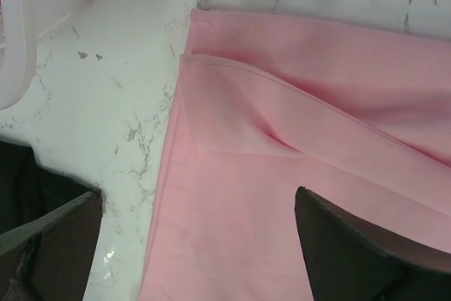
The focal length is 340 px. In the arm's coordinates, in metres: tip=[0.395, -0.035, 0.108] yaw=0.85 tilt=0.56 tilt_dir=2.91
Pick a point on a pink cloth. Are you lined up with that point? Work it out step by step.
Pink cloth: at (349, 113)
Spot straight below the gripper: (236, 136)
Error right in the image ~ 0.068 m
Error up in the image ~ 0.020 m
Image right, in the arm's axes = (cos(yaw), sin(yaw)) = (cos(0.85), sin(0.85)) = (0.660, 0.751)
Image up, in the arm's axes = (-sin(yaw), cos(yaw)) = (-0.751, 0.660)
Move = error right * image right + error up * image up = 0.068 * (0.660, 0.751) + 0.020 * (-0.751, 0.660) = (0.030, 0.064) m
Target = tip + move = (0.395, -0.035) + (0.030, 0.064) = (0.425, 0.029) m
Length of the move = sqrt(0.030**2 + 0.064**2) = 0.071 m
Lined up (within 0.02 m)? 0.071 >= 0.02, so no
